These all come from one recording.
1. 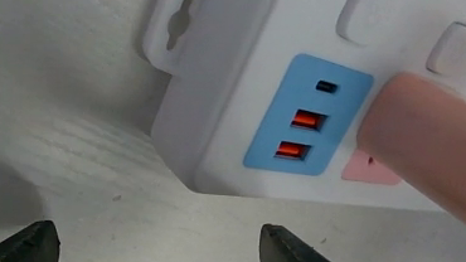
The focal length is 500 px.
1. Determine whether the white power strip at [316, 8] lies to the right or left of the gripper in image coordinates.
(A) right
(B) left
(A)
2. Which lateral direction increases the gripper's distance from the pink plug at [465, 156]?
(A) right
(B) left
(B)
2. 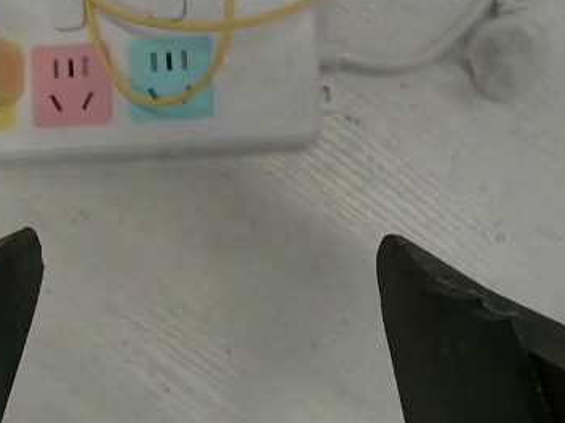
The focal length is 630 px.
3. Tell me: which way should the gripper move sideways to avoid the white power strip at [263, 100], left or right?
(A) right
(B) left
(B)
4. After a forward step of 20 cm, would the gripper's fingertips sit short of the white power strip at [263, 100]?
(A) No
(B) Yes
(A)
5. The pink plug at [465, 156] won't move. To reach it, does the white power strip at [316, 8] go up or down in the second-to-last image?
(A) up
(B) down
(B)
